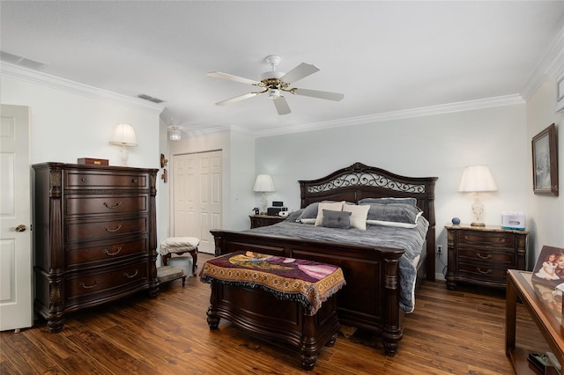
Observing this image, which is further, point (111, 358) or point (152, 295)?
point (152, 295)

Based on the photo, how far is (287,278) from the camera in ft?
6.79

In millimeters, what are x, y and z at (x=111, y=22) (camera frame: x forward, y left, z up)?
(2021, 1216, 1178)

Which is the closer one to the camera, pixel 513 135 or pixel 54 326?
pixel 54 326

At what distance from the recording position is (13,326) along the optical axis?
2564 millimetres

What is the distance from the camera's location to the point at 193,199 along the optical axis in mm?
5895

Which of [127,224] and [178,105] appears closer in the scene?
[127,224]

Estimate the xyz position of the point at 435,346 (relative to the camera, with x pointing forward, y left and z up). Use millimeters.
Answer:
(2314, -1256, -1299)

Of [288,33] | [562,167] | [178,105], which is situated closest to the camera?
[288,33]

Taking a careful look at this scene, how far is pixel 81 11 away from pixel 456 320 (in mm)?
4016

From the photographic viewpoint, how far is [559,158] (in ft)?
8.61

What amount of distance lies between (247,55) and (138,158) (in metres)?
2.21

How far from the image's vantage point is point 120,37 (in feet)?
7.24

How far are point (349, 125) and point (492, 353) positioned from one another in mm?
3530

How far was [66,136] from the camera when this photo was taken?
3119 millimetres

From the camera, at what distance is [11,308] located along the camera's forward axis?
2.56m

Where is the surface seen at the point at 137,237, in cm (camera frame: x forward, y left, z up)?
(325, 166, -57)

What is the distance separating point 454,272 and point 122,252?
4009 mm

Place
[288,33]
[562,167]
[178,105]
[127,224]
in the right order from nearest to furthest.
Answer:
1. [288,33]
2. [562,167]
3. [127,224]
4. [178,105]

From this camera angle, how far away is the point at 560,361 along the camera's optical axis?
1.13 metres

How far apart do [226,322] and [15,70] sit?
3.15 metres

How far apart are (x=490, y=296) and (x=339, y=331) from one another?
2138 mm

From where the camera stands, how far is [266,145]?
226 inches
